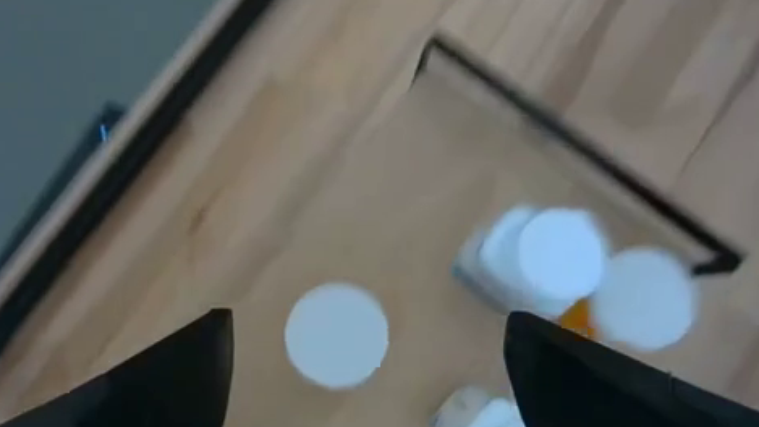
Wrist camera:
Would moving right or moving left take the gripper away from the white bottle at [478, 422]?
Left
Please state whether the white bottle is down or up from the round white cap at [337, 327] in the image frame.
Down
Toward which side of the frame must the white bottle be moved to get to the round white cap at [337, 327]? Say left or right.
Left
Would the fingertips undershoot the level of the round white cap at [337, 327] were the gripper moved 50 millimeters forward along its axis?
Yes
